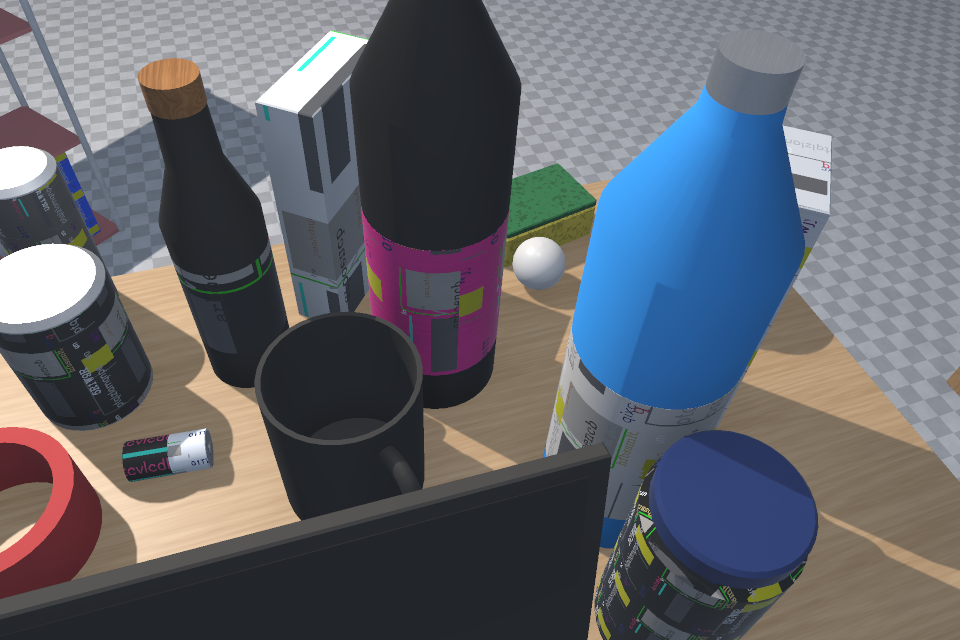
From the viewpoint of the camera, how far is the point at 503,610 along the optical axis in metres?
0.32

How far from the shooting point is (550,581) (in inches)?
12.63

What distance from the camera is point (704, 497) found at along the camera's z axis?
0.32 metres

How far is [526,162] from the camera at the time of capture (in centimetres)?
193.7

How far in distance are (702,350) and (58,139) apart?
1.57m

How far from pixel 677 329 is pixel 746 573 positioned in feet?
0.34

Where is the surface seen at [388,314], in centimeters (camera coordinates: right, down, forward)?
(-5.8, -0.3, 46.1)

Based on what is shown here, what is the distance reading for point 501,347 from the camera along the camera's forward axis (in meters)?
0.56

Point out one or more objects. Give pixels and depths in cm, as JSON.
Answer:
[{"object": "mug", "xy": [340, 401], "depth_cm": 49.2}, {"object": "bottle", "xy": [212, 227], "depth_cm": 41.9}]

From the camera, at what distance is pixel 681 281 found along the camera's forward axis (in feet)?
0.94

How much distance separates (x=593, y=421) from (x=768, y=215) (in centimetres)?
14.3

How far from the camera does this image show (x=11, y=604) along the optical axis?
0.24 metres

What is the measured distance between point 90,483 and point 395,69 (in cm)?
33.4

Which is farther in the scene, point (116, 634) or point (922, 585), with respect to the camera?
point (922, 585)

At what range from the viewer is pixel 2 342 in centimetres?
42.5

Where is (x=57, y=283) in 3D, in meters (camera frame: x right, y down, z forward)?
(-0.252, -0.022, 0.437)

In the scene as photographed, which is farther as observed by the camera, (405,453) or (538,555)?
(405,453)

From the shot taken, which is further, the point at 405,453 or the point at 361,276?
the point at 361,276
